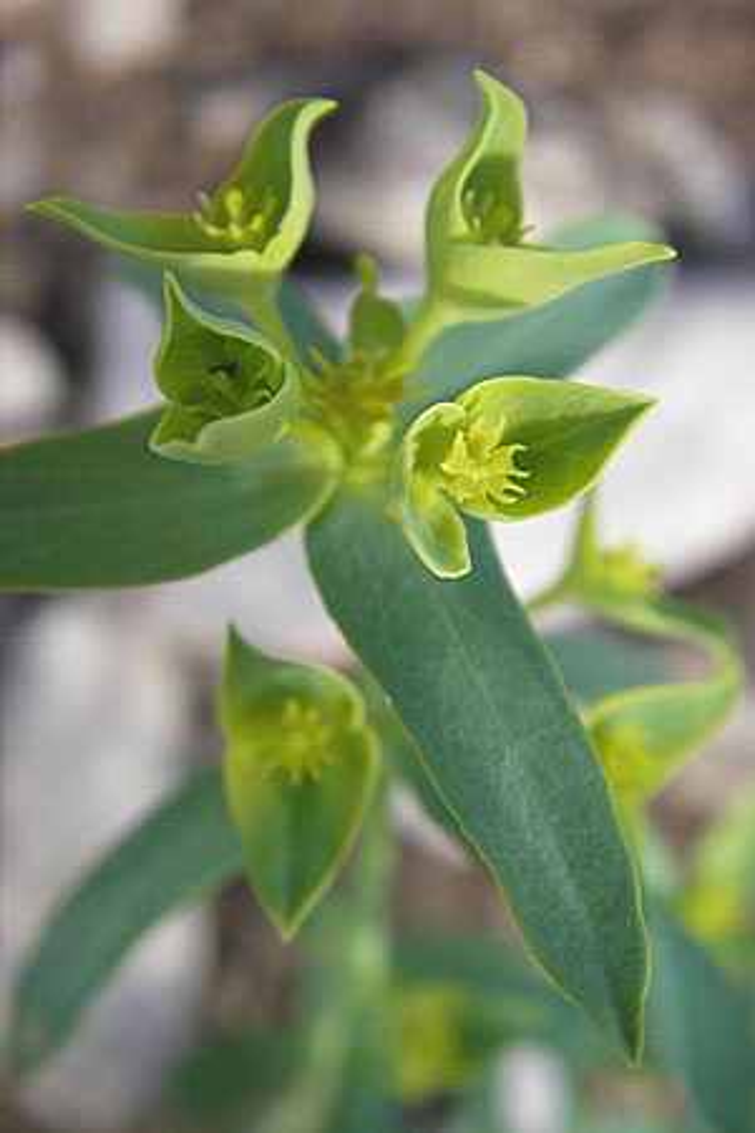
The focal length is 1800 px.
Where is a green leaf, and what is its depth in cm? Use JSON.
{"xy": [499, 751], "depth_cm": 10.6}
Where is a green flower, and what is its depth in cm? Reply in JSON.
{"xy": [225, 217], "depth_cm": 11.4}
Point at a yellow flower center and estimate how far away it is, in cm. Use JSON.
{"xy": [298, 744], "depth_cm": 11.9}
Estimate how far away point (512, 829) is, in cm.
10.4
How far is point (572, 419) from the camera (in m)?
0.105
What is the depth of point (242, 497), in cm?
11.6
